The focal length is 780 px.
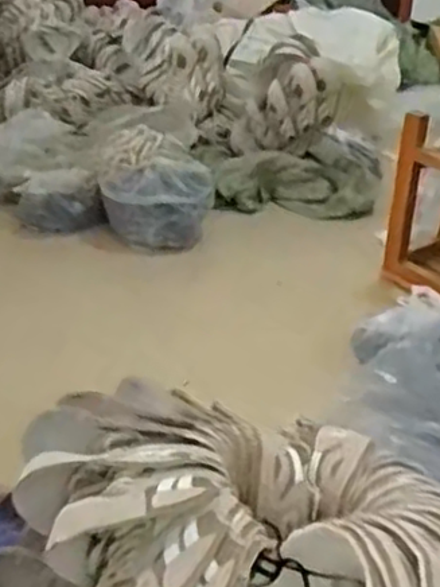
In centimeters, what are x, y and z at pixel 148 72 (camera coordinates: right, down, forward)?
(-22.6, -70.9, 242.1)

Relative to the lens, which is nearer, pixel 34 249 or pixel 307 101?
pixel 34 249

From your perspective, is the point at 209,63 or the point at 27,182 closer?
the point at 27,182

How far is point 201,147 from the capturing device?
221.3 cm

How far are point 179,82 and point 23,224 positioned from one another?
0.646 metres

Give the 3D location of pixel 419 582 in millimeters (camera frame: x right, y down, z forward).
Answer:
(167, 241, 715)

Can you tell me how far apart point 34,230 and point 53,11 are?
1.164 m

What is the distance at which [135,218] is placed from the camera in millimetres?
1786

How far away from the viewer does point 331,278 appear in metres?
1.739

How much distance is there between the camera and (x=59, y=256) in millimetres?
1779

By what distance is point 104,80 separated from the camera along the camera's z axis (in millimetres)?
2316

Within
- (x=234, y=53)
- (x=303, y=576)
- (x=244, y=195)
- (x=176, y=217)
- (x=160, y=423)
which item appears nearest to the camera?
(x=303, y=576)

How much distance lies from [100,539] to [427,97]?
1876mm

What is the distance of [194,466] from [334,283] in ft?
3.093

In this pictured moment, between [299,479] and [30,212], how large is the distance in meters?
1.139

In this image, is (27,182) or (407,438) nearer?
(407,438)

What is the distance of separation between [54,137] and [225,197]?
467 mm

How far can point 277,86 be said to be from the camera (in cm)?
199.8

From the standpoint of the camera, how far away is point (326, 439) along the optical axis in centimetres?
97.7

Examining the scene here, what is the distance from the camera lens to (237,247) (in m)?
1.756

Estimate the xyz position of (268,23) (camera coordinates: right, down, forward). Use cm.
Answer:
(15.6, -85.6, 240.8)

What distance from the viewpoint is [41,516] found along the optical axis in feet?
2.722

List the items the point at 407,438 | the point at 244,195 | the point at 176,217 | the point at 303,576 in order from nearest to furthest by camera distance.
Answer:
the point at 303,576
the point at 407,438
the point at 176,217
the point at 244,195
